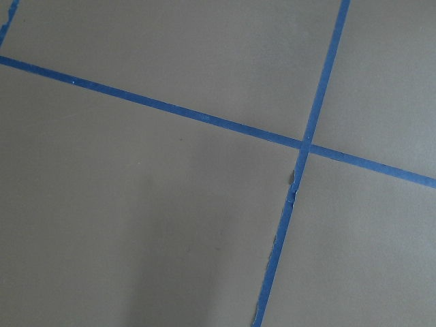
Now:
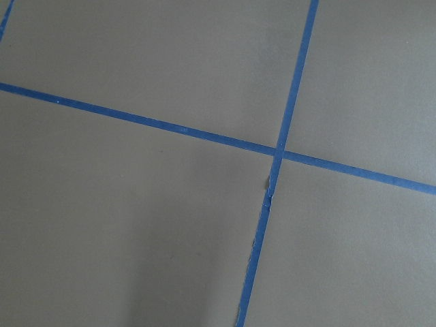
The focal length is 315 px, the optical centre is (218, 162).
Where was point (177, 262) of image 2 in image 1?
[194, 256]
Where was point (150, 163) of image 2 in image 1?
[169, 151]
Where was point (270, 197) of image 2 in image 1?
[294, 192]
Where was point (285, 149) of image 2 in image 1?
[312, 143]
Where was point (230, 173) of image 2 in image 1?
[253, 165]
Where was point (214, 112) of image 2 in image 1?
[238, 100]
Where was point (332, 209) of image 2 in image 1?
[359, 208]
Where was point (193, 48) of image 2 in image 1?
[218, 31]
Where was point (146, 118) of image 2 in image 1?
[166, 104]
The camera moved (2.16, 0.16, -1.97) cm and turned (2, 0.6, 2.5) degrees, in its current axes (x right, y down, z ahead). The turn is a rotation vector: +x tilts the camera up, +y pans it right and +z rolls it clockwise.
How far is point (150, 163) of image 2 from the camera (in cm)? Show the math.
In image 1: (169, 151)
Lens distortion: small
Corrected for the turn = (169, 151) rotated by (-2, -0.6, -2.5) degrees = (165, 164)
Parallax in x = 165 - 150 = 15 px
Pixels from centre = 165 - 218 = -53 px
Depth = (focal length · move right - pixels from centre · move ahead) / parallax = (315 · 2.16 - (-53) · (-1.97)) / 15 = (680.4 - 104.41) / 15 = 575.99 / 15 = 38.4 cm
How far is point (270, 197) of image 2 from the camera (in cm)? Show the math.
In image 1: (294, 192)
Lens distortion: small
Corrected for the turn = (294, 192) rotated by (-2, -0.6, -2.5) degrees = (292, 200)
Parallax in x = 292 - 270 = 22 px
Pixels from centre = 292 - 218 = 74 px
Depth = (focal length · move right - pixels from centre · move ahead) / parallax = (315 · 2.16 - 74 · (-1.97)) / 22 = (680.4 - (-145.78)) / 22 = 826.18 / 22 = 37.6 cm
